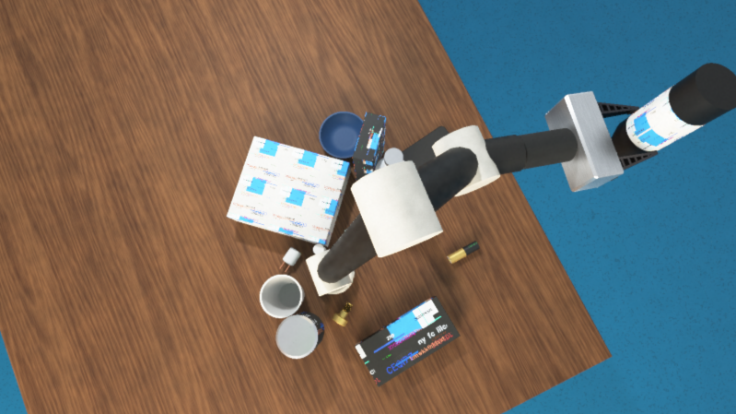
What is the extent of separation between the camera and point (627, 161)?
1.953 feet

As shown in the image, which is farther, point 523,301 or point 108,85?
point 108,85

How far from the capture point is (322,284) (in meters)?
0.783

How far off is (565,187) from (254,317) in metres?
1.388

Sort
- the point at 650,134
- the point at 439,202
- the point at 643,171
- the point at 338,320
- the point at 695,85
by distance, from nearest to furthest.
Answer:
the point at 439,202, the point at 695,85, the point at 650,134, the point at 338,320, the point at 643,171

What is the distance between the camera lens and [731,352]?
1.686 meters

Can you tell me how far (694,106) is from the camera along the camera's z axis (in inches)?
20.39

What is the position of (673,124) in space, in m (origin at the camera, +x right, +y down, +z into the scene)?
(0.373, -0.101, 0.551)

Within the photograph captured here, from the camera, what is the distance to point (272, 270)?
923 mm

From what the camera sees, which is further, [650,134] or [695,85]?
[650,134]

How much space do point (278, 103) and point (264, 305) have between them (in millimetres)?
433

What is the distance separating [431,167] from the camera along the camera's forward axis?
1.507 ft

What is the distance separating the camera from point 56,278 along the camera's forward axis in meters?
0.928

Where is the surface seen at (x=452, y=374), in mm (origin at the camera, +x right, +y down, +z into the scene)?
(165, 327, 882)

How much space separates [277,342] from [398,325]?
22.7 cm

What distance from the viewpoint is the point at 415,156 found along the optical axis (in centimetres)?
95.2

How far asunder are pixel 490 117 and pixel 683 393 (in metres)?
1.264
